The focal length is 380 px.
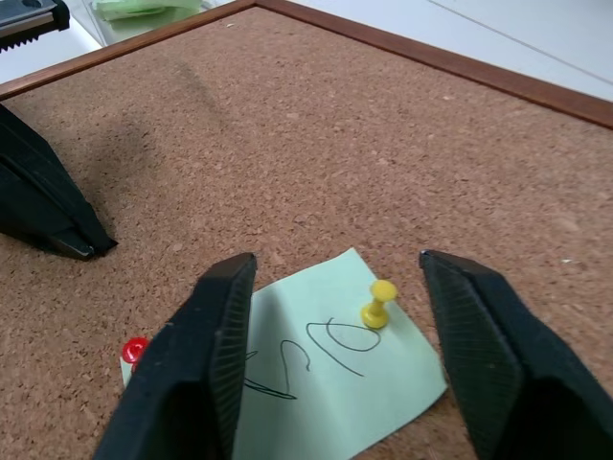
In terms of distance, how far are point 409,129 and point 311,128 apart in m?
0.043

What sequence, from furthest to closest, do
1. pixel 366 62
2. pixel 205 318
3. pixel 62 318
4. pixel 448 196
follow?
pixel 366 62
pixel 448 196
pixel 62 318
pixel 205 318

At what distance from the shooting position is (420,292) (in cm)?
11.0

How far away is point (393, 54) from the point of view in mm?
214

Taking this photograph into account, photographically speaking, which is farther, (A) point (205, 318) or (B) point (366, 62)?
(B) point (366, 62)

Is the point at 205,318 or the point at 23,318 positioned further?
the point at 23,318

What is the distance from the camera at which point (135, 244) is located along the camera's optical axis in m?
0.132

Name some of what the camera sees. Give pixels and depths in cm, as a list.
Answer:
- yellow plastic-headed pushpin (378, 303): 10.0 cm
- pale green paper note (325, 382): 9.5 cm

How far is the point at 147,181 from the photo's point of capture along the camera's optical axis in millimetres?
155

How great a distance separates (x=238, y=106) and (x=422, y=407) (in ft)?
0.516

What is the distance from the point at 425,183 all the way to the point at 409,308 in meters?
0.054

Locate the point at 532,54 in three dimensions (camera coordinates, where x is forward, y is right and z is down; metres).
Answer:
(0.222, 0.138, -0.105)

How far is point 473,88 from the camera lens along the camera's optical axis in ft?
0.598

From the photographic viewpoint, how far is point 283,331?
0.106m

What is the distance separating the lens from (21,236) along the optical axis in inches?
5.31

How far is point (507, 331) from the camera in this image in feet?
0.214

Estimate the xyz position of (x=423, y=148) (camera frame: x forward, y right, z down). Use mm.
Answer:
(155, 50, -33)

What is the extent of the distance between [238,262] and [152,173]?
76mm
